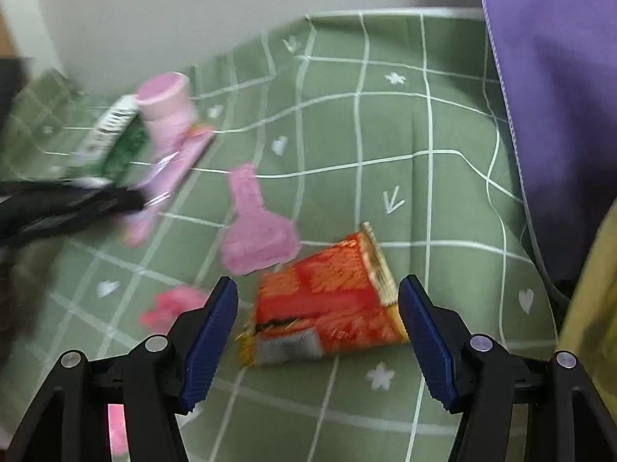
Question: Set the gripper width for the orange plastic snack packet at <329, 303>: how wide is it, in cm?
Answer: Approximately 6.6 cm.

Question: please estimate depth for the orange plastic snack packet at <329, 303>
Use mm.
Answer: Its depth is about 134 mm.

